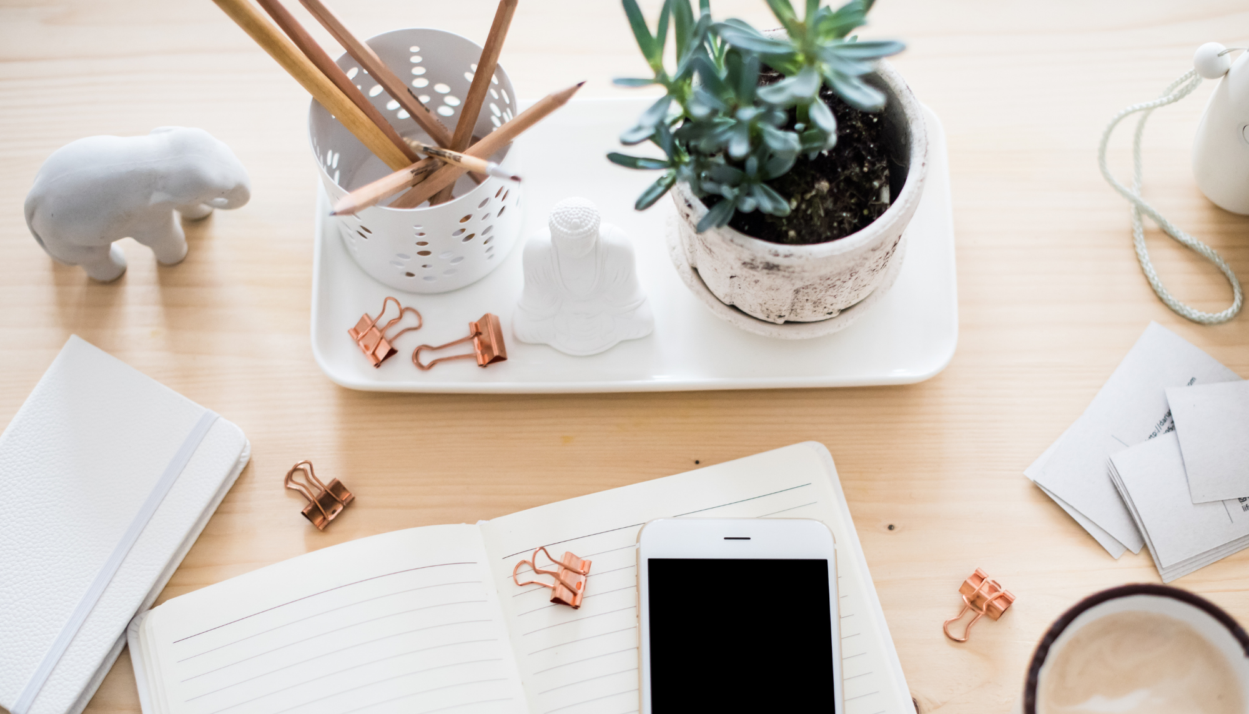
(1) depth from camera for the wooden pencil at 486,146
Answer in mm.
Solution: Approx. 384 mm.
(2) Compute the depth of the white elephant figurine at 131,196 in camera coordinates. Answer in mm.
Solution: Approx. 411 mm.
(3) From the camera's point of view, which is nearer: the white ceramic tray at 677,313 or the weathered white ceramic pot at 814,263?
Solution: The weathered white ceramic pot.
(4) Please identify which of the point at 1125,152 and the white perforated pencil holder at 423,227 is nearest the camera.
Solution: The white perforated pencil holder at 423,227.
(5) What is the distance between the camera and the white buddha figurine at 581,285, in mm?
Solution: Approx. 415 mm.
